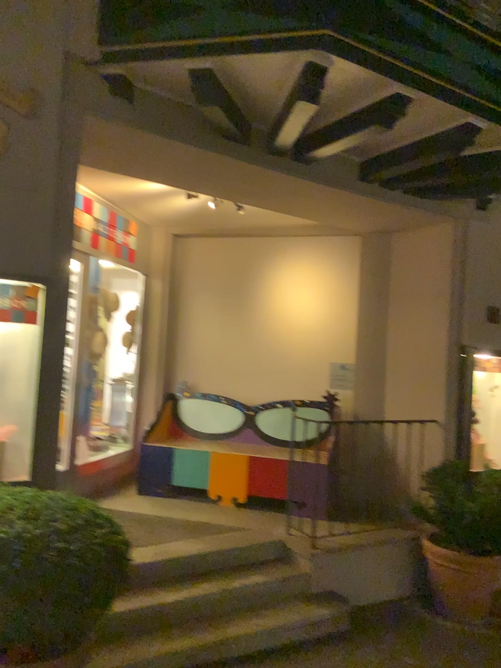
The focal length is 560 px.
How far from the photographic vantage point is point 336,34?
8.50ft

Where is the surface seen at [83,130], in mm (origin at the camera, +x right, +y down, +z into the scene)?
(-890, -1052, 2977)

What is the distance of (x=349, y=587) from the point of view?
12.6 ft

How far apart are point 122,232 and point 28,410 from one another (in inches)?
103

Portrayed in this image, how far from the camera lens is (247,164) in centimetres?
346

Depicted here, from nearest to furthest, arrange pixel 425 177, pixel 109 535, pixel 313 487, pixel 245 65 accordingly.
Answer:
pixel 109 535 < pixel 245 65 < pixel 425 177 < pixel 313 487

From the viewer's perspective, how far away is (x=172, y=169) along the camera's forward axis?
11.9 feet

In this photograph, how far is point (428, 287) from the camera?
462 centimetres

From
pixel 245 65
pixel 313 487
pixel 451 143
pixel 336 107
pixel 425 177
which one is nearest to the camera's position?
pixel 245 65

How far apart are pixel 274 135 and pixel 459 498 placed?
2660 mm

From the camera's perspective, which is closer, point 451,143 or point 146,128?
point 146,128

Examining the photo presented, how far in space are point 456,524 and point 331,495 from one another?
113 centimetres

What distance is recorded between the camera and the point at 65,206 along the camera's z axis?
107 inches

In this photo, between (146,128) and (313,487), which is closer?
(146,128)

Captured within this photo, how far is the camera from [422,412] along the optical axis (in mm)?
4617

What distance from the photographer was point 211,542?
147 inches

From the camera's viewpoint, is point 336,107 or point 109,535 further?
point 336,107

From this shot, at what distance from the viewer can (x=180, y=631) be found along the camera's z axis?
3.03 meters

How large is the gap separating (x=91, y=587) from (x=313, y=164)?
270 centimetres

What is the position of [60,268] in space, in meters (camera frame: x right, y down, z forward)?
(-0.92, -0.28, 2.69)

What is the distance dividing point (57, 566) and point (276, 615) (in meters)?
1.81

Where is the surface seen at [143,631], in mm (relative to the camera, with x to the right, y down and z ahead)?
(-570, 1638, 2986)

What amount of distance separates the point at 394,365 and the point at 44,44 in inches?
141
